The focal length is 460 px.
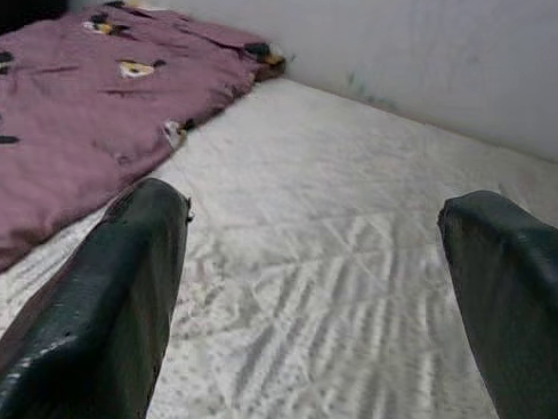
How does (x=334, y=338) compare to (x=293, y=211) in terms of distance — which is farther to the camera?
(x=293, y=211)

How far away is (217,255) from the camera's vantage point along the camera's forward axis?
684 mm

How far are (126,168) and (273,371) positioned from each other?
435mm

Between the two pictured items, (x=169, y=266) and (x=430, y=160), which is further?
(x=430, y=160)

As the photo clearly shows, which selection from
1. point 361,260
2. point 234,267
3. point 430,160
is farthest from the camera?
point 430,160

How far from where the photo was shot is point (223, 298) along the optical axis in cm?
61.7

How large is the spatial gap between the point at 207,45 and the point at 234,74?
0.168m

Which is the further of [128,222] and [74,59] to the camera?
[74,59]

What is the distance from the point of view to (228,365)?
0.536m

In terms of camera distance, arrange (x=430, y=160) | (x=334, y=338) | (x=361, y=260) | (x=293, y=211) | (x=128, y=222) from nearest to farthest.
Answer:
(x=128, y=222) < (x=334, y=338) < (x=361, y=260) < (x=293, y=211) < (x=430, y=160)

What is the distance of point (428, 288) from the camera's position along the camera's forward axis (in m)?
0.723

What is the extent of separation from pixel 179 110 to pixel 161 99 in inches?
2.36

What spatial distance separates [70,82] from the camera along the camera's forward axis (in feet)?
3.314

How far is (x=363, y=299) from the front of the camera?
67.1 cm

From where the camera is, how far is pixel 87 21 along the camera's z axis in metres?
1.324

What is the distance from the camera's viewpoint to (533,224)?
0.255 feet

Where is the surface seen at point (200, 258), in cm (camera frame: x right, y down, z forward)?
(-11.3, 7.0, 67.2)

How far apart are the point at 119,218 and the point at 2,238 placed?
1.962ft

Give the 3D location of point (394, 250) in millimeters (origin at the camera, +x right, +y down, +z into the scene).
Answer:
(193, 69, 786)

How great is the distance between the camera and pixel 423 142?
3.958 feet

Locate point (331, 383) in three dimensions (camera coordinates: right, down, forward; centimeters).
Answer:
(6.0, 19.9, 54.6)

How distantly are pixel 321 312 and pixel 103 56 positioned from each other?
2.923ft

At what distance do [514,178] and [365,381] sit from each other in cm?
78.5
